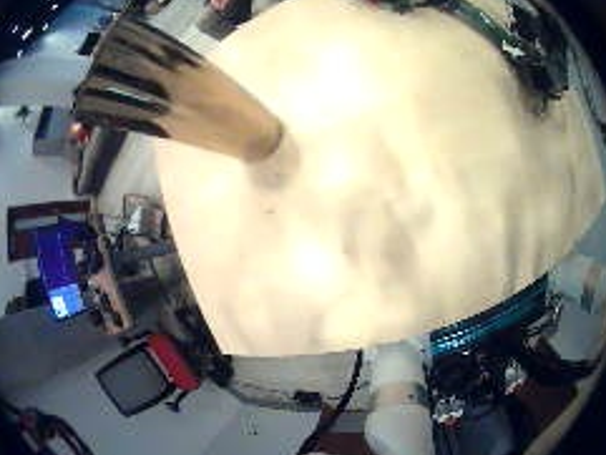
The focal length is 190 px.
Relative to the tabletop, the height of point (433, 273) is zero inches.
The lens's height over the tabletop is twelve inches.
